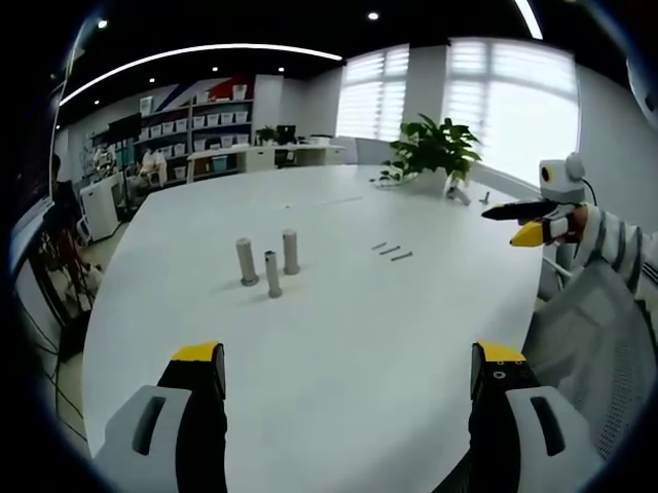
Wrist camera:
Q: Next: the surface at column 309, row 269 or the surface at column 432, row 229, which is closer to the camera? Format: JSON
A: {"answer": "surface at column 309, row 269"}
Q: distance camera the surface at column 350, row 165
Report lengths in inches. Format: JSON
A: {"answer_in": 50.9}
Q: Under 5 inches from the camera, the metal pins seen at column 270, row 268? Format: JSON
A: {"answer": false}
